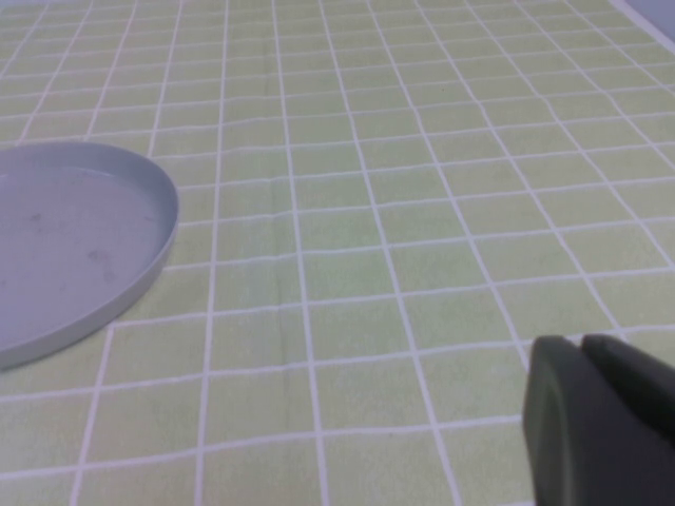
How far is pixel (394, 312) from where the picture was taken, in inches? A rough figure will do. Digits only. 13
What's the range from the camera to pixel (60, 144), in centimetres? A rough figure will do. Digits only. 44
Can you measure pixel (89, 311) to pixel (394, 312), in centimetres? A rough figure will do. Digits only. 15
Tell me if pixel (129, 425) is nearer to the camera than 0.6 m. Yes.
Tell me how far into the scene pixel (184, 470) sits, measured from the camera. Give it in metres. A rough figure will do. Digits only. 0.27
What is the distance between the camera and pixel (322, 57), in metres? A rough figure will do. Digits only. 0.59
